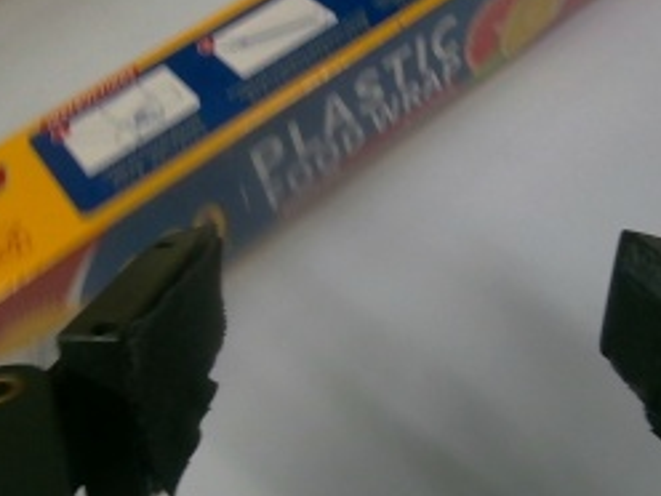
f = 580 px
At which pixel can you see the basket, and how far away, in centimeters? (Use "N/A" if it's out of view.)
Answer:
N/A
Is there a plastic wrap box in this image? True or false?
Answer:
True.
